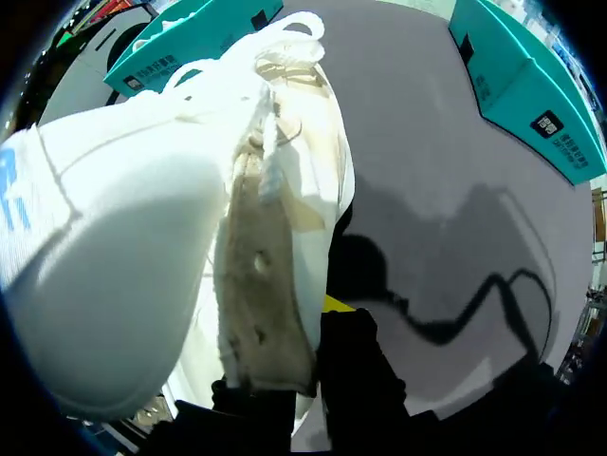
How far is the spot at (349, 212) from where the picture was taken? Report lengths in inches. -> 7.9
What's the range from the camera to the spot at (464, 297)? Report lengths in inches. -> 6.4
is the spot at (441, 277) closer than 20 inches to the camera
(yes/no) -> yes
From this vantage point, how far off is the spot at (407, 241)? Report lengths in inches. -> 7.3
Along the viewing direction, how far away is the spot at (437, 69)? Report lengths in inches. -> 7.8
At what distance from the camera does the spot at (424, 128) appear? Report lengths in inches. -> 7.6
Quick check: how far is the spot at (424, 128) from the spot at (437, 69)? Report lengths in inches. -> 5.4
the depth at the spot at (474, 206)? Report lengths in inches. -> 6.8
